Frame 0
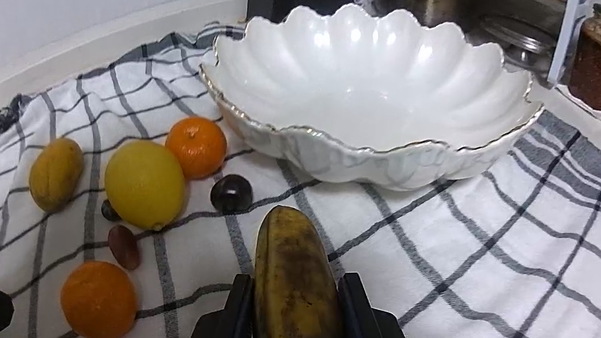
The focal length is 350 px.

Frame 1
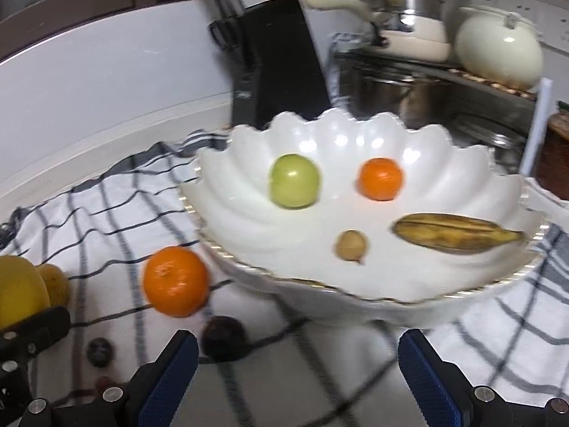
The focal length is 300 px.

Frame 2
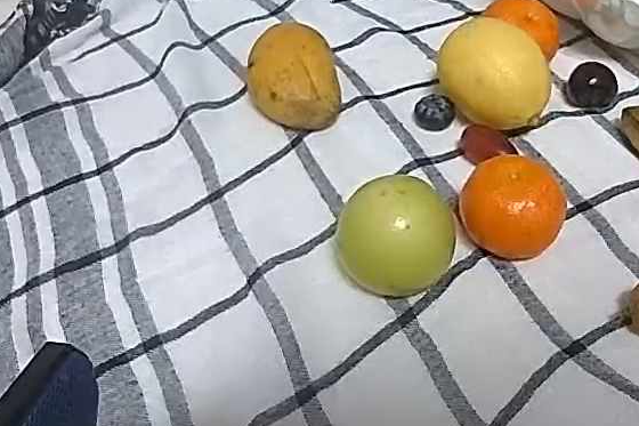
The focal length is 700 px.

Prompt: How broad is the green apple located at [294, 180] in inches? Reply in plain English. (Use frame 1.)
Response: The physical width of the green apple located at [294, 180] comes out to 1.8 inches.

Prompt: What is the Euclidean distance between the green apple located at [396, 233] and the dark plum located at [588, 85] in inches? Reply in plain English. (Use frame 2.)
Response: The Euclidean distance from the green apple located at [396, 233] to the dark plum located at [588, 85] measures 6.4 inches.

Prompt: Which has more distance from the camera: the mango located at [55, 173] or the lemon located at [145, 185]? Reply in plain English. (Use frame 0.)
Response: Out of the lemon located at [145, 185] and the mango located at [55, 173], the one further from the camera is the mango.

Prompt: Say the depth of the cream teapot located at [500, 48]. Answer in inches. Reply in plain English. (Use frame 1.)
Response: Looking through the camera, the cream teapot located at [500, 48] is about 11.2 inches away.

